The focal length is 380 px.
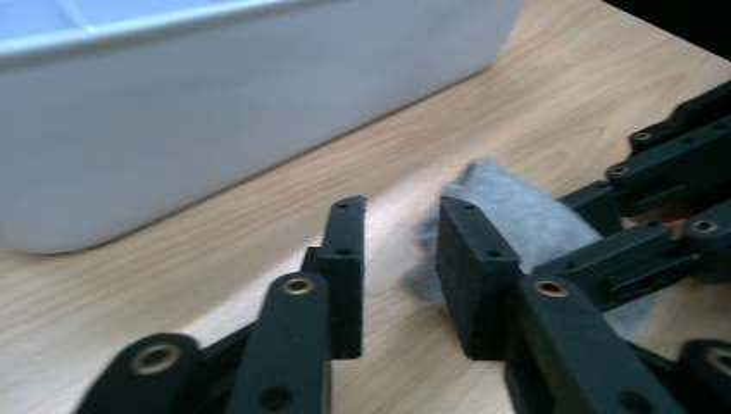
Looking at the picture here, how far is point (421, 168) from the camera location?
0.624ft

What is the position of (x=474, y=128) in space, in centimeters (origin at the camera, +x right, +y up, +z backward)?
(6.4, 4.6, -21.9)

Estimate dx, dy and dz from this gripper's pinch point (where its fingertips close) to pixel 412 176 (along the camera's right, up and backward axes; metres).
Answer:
(0.014, 0.023, -0.072)

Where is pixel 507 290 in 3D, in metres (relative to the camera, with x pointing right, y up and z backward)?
(0.028, -0.017, -0.074)

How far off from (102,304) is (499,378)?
138 millimetres

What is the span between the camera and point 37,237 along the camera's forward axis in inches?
4.67

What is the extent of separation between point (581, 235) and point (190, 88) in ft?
0.416

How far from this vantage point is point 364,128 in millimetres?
203

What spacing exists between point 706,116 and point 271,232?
171 mm

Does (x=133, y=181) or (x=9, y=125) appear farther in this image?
(x=133, y=181)

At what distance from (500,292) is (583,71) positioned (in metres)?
0.279

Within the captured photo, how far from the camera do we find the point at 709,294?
0.556ft

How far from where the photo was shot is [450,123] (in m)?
0.218

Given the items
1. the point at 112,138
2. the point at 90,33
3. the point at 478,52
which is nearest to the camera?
the point at 90,33

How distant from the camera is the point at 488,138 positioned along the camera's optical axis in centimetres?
21.4

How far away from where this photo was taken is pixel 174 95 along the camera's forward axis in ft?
0.372

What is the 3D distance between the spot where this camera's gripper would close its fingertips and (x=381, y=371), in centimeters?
4.9

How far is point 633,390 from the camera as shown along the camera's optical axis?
0.047 metres

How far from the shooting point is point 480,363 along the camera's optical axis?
0.434ft

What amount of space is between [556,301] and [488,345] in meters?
0.020

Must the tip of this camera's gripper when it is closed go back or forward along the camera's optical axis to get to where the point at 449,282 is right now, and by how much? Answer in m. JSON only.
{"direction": "back", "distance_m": 0.019}

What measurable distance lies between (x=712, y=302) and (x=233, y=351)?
0.674ft

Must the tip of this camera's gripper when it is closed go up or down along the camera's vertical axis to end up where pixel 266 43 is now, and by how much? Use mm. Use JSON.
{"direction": "up", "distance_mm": 61}

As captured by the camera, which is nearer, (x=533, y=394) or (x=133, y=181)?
(x=533, y=394)

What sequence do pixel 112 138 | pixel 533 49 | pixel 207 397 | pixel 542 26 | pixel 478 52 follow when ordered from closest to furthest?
1. pixel 207 397
2. pixel 112 138
3. pixel 478 52
4. pixel 533 49
5. pixel 542 26

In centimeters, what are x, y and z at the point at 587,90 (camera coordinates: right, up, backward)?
(15.9, 8.4, -26.6)
